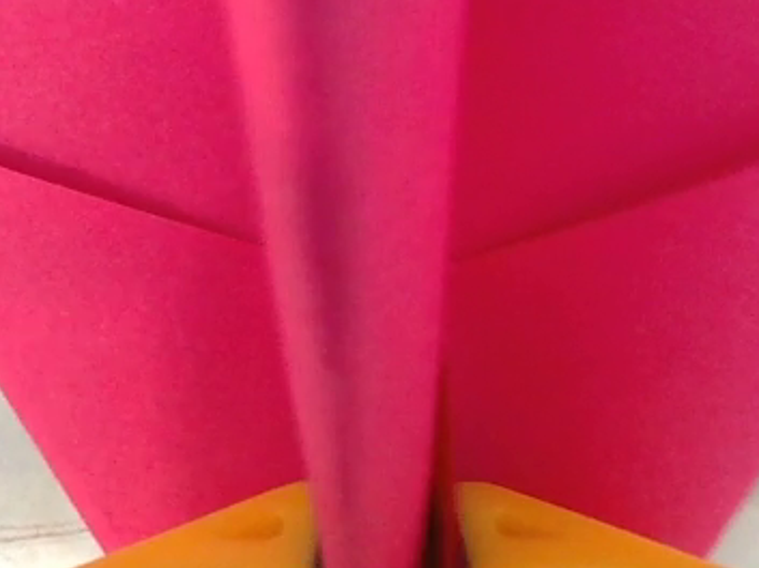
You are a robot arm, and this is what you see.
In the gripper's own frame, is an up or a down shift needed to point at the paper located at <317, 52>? up
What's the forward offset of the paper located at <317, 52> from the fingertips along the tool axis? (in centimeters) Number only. 0.7
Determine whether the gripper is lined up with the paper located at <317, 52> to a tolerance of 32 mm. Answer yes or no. no
